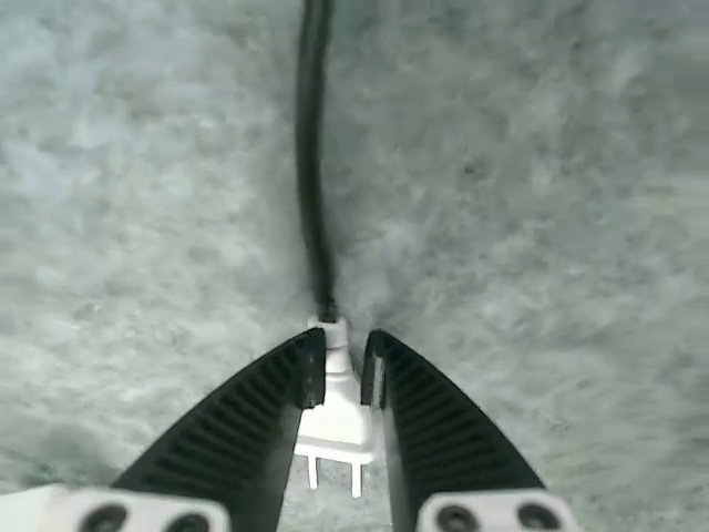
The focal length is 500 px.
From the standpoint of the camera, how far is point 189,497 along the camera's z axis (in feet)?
0.256

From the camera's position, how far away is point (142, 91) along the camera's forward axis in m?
0.100

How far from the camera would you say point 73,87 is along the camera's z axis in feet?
0.331

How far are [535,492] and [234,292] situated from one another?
3.10 inches

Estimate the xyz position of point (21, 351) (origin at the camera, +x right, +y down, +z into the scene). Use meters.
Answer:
(-0.091, 0.025, 0.140)

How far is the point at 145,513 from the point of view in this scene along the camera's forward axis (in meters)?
0.070

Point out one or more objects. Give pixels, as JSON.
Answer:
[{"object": "white two-prong plug", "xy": [334, 426]}]

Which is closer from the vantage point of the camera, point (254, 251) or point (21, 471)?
point (254, 251)

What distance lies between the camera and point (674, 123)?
9.9 cm

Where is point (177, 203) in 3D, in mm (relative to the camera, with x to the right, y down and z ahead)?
(-38, -13, 112)

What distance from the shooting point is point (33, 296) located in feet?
0.424

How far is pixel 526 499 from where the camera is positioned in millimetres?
76

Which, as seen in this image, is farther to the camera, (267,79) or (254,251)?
(254,251)

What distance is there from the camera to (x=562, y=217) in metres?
0.110

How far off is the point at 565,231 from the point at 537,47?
40mm

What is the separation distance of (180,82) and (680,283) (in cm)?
12.0

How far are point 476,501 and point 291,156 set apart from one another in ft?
0.236

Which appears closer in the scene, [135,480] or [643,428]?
[135,480]
